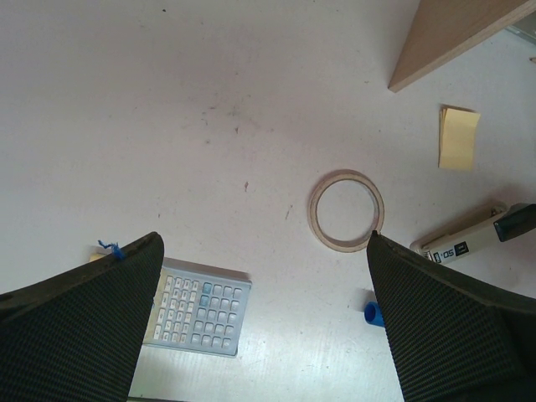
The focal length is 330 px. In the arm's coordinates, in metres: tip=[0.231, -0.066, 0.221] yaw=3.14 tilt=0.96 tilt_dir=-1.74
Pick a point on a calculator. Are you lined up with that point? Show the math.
Calculator: at (198, 311)
Spot straight below the gripper: (220, 229)
Error right in the image ≈ -0.023 m
Error up in the image ≈ -0.084 m
Image right, in the arm's axes = (cos(yaw), sin(yaw)) = (cos(3.14), sin(3.14)) = (-1.000, 0.002)
Image up, in the arm's axes = (-sin(yaw), cos(yaw)) = (-0.002, -1.000)
Move = error right × image right + error up × image up = -0.023 × (-1.000, 0.002) + (-0.084) × (-0.002, -1.000) = (0.023, 0.084) m
New position = tip + move = (0.231, -0.066) + (0.023, 0.084) = (0.254, 0.018) m
Length of the move = √(0.023² + 0.084²) = 0.087 m
Lined up (within 0.02 m)? 0.087 ≥ 0.02, so no
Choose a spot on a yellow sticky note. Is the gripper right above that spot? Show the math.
Yellow sticky note: at (458, 123)
Spot straight below the gripper: (220, 229)
Error right in the image ≈ 0.301 m
Error up in the image ≈ 0.134 m
Image right, in the arm's axes = (cos(yaw), sin(yaw)) = (cos(3.14), sin(3.14)) = (-1.000, 0.002)
Image up, in the arm's axes = (-sin(yaw), cos(yaw)) = (-0.002, -1.000)
Move = error right × image right + error up × image up = 0.301 × (-1.000, 0.002) + 0.134 × (-0.002, -1.000) = (-0.301, -0.133) m
New position = tip + move = (0.231, -0.066) + (-0.301, -0.133) = (-0.070, -0.199) m
Length of the move = √((-0.301)² + (-0.133)²) = 0.329 m
Lined up (within 0.02 m)? 0.329 ≥ 0.02, so no
